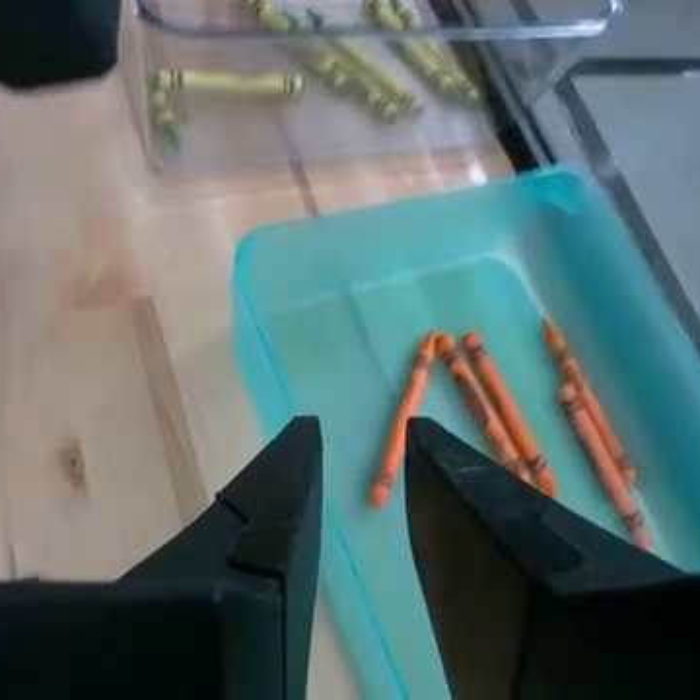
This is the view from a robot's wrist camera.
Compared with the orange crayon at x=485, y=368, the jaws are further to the left in the image.
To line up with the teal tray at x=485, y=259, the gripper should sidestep right.
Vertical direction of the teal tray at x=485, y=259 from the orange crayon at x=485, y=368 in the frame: up
